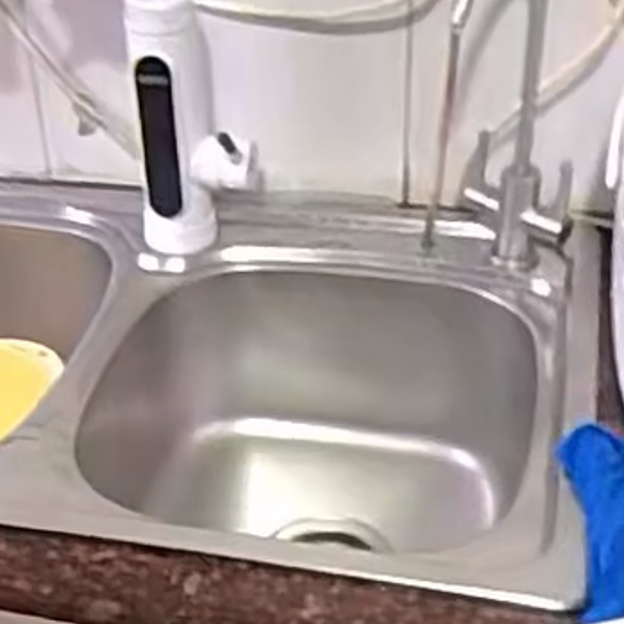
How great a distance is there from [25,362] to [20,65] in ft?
0.864

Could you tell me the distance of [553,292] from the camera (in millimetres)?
910

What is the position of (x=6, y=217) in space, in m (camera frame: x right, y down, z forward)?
(-0.284, -0.088, 1.045)

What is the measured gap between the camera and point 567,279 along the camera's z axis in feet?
3.012

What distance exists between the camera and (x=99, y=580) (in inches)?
25.37

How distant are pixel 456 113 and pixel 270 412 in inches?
12.11

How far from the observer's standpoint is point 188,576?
2.125 ft

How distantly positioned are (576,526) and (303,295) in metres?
0.375

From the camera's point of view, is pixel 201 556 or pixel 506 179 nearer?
pixel 201 556

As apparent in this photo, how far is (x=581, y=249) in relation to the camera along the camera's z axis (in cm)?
93.0

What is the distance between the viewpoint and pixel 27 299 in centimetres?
104.4

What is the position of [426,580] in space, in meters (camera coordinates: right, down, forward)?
(0.063, 0.151, 0.641)

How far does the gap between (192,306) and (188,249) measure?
77 mm

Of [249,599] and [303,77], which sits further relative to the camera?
[303,77]

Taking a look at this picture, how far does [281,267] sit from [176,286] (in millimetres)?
93

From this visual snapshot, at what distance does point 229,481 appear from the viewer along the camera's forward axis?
0.988 metres

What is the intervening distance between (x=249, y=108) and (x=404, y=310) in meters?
0.228

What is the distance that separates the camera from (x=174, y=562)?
65.5 centimetres

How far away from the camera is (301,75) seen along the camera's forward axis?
979 millimetres

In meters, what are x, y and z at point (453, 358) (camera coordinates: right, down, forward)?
(0.114, 0.039, 0.955)
